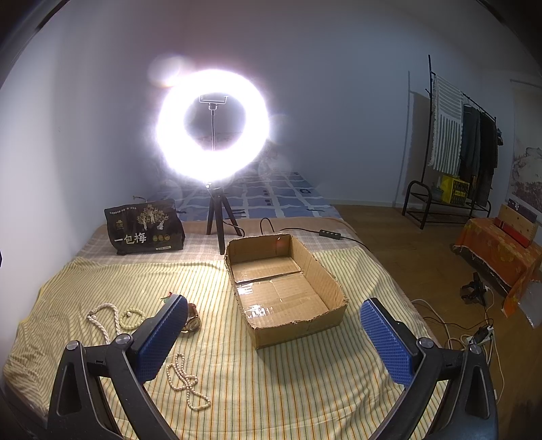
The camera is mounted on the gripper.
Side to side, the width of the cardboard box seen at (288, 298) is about 18.7 cm.
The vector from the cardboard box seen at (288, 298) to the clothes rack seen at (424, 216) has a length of 174.0 cm.
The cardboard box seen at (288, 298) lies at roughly 40.5 cm from the camera.
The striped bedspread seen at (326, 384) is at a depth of 24.4 cm.
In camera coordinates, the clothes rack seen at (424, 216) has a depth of 150.1 cm.
